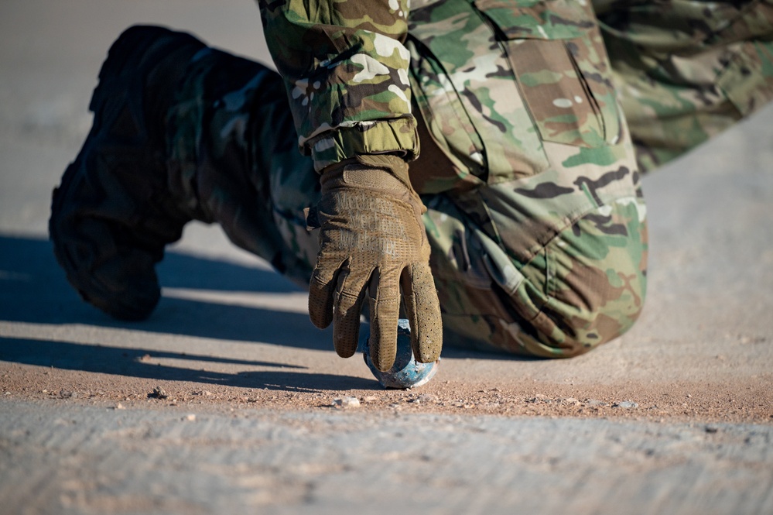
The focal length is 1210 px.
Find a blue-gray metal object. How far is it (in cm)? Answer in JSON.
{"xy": [402, 362], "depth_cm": 108.1}
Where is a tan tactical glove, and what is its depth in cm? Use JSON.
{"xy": [374, 260], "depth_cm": 102.8}
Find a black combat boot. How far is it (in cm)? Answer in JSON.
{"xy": [123, 177], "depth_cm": 137.6}
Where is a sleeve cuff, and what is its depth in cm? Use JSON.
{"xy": [364, 141], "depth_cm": 104.1}
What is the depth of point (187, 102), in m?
1.335
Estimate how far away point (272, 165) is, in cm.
127.0
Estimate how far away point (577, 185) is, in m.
1.191
